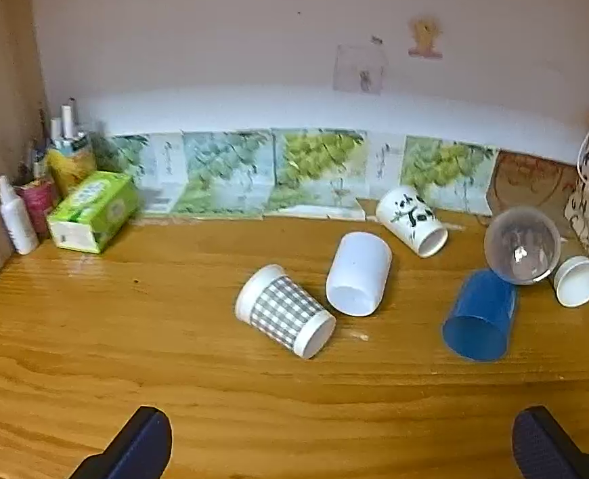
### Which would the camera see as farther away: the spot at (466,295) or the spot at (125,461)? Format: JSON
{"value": "spot at (466,295)"}

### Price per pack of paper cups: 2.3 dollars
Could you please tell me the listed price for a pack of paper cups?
2.3 dollars

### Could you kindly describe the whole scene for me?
Several cups, including a checked one, a plain white one, a blue one and one with a panda design, are scattered on a wooden surface. A green and white box and some containers sit at the left, and sheets with pictures of green fruit line the back by a pale wall. Two dark gripper tips show at the bottom corners.

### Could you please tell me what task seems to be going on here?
The gripper seems to be getting ready to pick up or tidy the cups on the table.

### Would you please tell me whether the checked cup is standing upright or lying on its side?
Lying on its side

